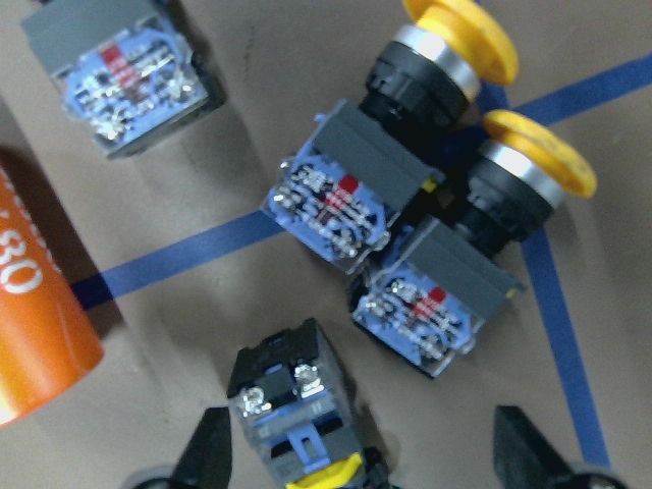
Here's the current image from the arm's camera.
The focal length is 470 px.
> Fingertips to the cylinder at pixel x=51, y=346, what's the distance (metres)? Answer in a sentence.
The separation between the fingertips and the cylinder at pixel x=51, y=346 measures 0.098 m.
